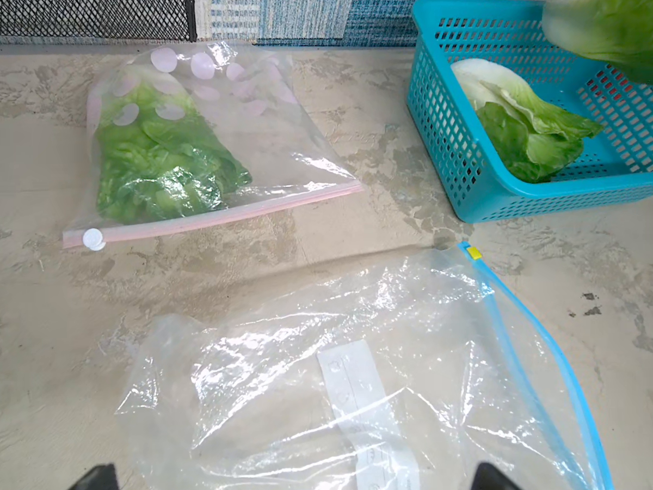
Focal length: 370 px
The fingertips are 22.0 centimeters off the tabletop.
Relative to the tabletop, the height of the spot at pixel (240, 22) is 1.7 centimeters.
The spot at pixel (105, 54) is 0.0 centimeters above the tabletop.
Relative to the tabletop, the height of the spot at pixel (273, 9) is 3.1 centimeters.
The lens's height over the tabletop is 32.7 centimeters.
